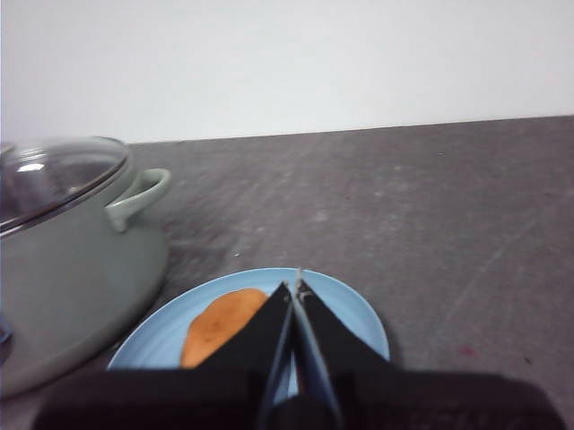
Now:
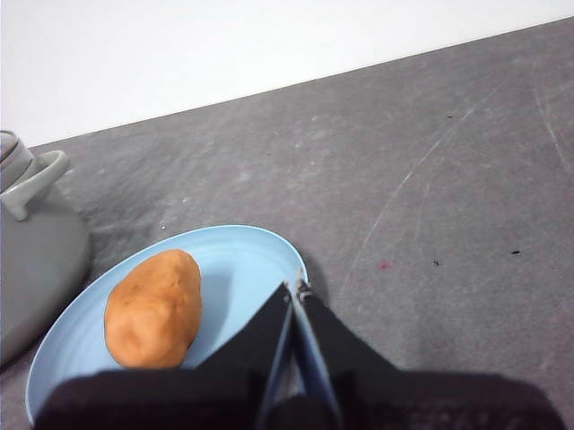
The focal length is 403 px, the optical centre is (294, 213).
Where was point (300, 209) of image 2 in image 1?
[378, 264]
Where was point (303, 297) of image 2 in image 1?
on the gripper
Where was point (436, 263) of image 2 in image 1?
[528, 362]
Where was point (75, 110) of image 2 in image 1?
[166, 119]
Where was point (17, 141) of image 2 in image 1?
[126, 155]
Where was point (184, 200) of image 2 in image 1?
[258, 229]
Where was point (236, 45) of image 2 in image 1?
[328, 82]
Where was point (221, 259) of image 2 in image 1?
hidden
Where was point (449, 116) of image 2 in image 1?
[547, 194]
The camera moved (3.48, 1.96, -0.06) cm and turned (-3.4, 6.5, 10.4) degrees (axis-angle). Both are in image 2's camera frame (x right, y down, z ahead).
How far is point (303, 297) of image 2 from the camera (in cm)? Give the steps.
Same point in image 1: it moves with the camera, so can't triangulate
Depth ≈ 11.4 cm
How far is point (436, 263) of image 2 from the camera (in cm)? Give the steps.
Same point in image 1: (528, 362)
Lens distortion: small
Corrected for the turn = (528, 362) rotated by (3.4, -6.5, -10.4) degrees = (486, 291)
Shift in x = 486 − 436 = 50 px
Pixels from centre = 486 − 294 = 192 px
Depth = (focal length × move right − pixels from centre × move ahead) / shift = (403 × 3.48 − 192 × (-0.06)) / 50 = (1402.44 − (-11.52)) / 50 = 1413.96 / 50 = 28.3 cm
